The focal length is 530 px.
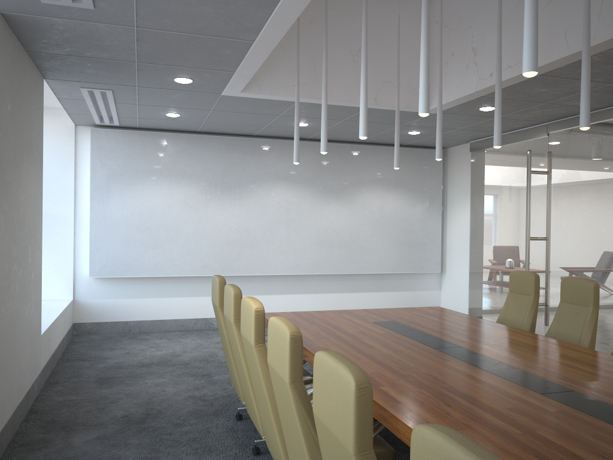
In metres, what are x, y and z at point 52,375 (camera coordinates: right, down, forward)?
(-3.13, 1.79, 6.54)

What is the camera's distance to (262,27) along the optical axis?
4.35 metres

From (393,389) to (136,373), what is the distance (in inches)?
174

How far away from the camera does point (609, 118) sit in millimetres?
6999

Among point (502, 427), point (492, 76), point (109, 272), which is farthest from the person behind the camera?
point (109, 272)

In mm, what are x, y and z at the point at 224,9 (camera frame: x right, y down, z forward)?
(-619, -1653, 3990)

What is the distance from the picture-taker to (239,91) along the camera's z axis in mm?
6414

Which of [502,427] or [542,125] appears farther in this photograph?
[542,125]

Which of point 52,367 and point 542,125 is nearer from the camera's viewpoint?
point 52,367

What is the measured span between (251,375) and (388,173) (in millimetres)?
7258

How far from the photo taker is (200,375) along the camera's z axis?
6635 mm

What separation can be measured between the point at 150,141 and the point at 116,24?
4.84m

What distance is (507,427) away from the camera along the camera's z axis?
8.73 feet

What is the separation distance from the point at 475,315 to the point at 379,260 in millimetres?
2038

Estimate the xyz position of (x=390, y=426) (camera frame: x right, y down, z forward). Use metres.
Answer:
(0.45, 1.06, 2.85)

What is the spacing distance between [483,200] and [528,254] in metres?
1.67

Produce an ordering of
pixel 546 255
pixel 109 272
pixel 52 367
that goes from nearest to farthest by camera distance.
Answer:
pixel 52 367, pixel 546 255, pixel 109 272

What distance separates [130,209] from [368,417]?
25.9ft

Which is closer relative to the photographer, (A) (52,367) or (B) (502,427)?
(B) (502,427)

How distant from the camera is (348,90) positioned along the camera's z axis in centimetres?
687

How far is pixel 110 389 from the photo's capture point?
603cm

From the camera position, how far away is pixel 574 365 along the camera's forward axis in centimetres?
388

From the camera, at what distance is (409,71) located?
23.4ft
